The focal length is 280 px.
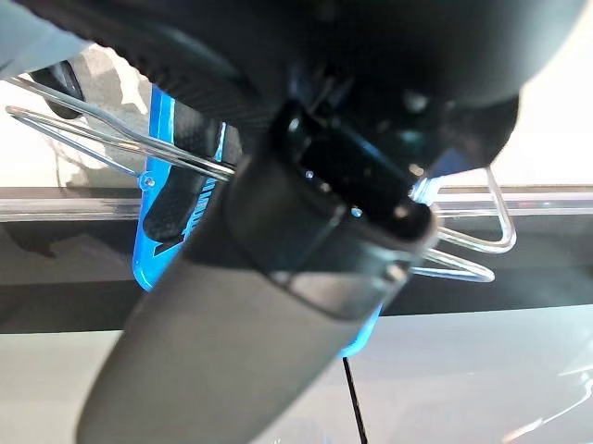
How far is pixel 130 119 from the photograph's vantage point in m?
0.501

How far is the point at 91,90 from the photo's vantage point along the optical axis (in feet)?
1.558

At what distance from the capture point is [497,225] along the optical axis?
58.3cm

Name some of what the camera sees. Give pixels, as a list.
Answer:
- wire basket handle [462, 269]
